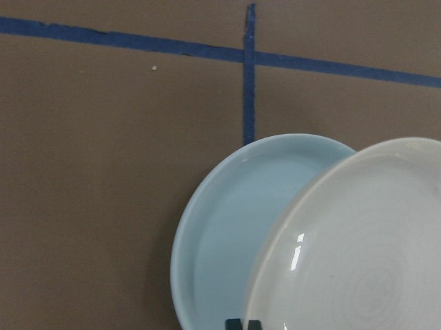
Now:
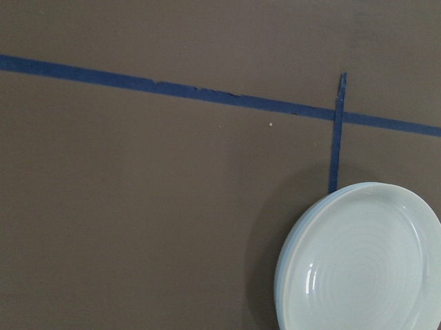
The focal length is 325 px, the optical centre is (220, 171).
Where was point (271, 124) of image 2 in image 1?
[154, 67]
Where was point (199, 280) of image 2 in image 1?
[70, 271]
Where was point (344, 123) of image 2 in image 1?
[257, 65]
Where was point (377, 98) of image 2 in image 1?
[299, 34]
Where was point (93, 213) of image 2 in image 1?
out of view
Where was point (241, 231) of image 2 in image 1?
[125, 206]
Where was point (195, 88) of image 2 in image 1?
[41, 23]
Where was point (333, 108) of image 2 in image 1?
[241, 47]
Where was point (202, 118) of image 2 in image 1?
[55, 62]
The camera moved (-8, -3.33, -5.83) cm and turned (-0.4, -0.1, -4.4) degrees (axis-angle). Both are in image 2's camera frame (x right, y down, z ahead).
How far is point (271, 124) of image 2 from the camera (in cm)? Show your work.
Match in image 1: (154, 67)
Lens distortion: small
With the camera's turn undone = (154, 67) rotated by (0.4, 0.1, 4.4) degrees = (163, 60)
Disparity in x = 163 - 271 = -108 px
Pixels from centre = 163 - 220 = -57 px
Depth = (focal length × move right - pixels from centre × move ahead) / disparity = (325 × (-8) - (-57) × (-5.83)) / (-108) = (-2600 - 332.31) / (-108) = -2932.31 / (-108) = 27.2 cm
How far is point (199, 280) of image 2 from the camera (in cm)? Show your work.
Match in image 1: (70, 271)
Lens distortion: small
With the camera's turn undone = (70, 271) rotated by (0.4, 0.1, 4.4) degrees = (64, 257)
Disparity in x = 64 - 199 = -135 px
Pixels from centre = 64 - 220 = -156 px
Depth = (focal length × move right - pixels from centre × move ahead) / disparity = (325 × (-8) - (-156) × (-5.83)) / (-135) = (-2600 - 909.48) / (-135) = -3509.48 / (-135) = 26.0 cm
